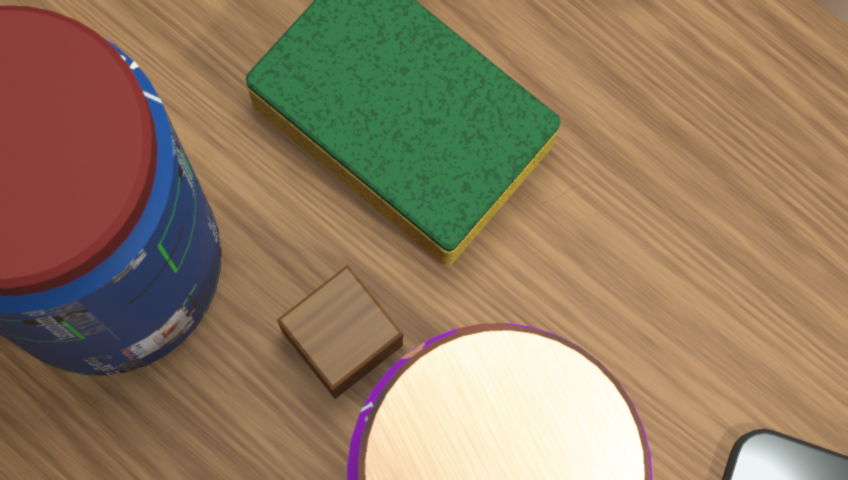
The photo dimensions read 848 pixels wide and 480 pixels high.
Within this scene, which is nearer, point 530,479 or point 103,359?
point 530,479

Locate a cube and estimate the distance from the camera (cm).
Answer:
(341, 331), 53.4 cm

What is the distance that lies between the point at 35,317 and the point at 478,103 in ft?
0.58

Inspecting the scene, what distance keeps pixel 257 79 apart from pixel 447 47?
64 mm

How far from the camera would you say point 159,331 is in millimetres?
518

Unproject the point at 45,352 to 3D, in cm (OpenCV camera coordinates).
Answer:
(-11.5, 3.4, 50.4)

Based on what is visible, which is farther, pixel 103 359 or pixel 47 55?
pixel 103 359

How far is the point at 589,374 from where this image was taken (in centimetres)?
44.7

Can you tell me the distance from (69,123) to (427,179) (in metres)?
0.15

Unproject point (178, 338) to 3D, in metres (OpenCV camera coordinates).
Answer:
(-0.081, 0.032, 0.545)

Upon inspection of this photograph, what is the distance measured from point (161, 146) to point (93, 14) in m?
0.17

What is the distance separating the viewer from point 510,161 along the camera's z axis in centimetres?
54.4

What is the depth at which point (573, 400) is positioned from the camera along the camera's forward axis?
445 millimetres

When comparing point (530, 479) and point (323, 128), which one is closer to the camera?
point (530, 479)

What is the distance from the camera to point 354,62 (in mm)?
550

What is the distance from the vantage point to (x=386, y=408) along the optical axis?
0.44m

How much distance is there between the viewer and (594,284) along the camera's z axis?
56.8cm

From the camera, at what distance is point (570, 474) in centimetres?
44.1
